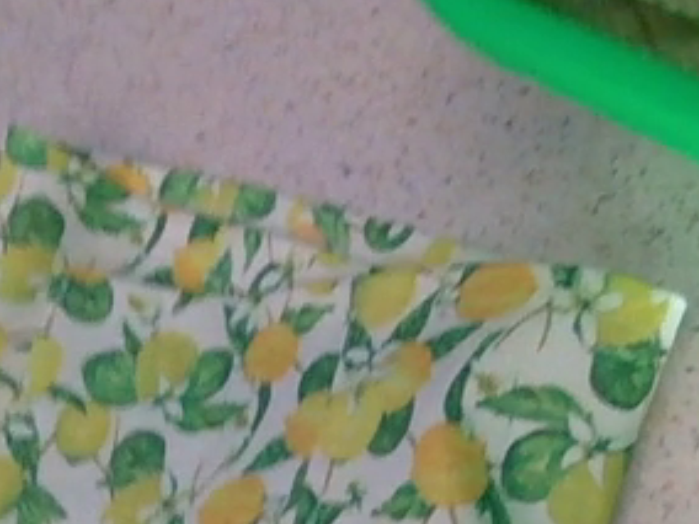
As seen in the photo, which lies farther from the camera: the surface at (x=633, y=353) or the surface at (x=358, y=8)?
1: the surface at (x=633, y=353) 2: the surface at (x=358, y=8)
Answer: 2: the surface at (x=358, y=8)
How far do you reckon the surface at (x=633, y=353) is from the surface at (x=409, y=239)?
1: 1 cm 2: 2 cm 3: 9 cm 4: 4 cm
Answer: 3: 9 cm
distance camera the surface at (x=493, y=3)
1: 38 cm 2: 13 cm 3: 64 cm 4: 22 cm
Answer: 4: 22 cm
